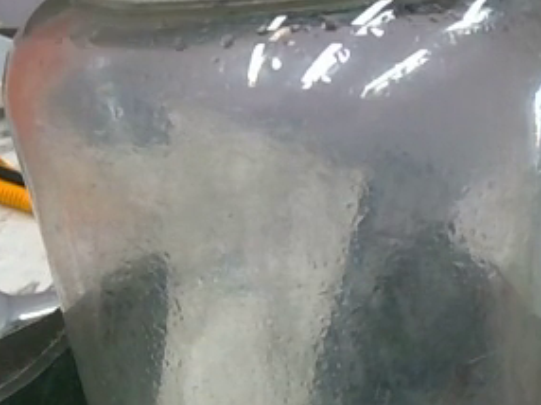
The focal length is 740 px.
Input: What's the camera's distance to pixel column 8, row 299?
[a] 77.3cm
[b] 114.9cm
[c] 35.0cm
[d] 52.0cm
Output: d
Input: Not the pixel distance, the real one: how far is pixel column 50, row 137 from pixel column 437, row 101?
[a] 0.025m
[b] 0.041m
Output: b
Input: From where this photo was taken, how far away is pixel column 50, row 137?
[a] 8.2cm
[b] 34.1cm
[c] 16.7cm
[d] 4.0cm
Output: a
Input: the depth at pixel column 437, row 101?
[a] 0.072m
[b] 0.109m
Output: a
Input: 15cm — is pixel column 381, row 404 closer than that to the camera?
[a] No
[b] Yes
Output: b
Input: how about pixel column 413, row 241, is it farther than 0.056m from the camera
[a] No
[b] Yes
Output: b
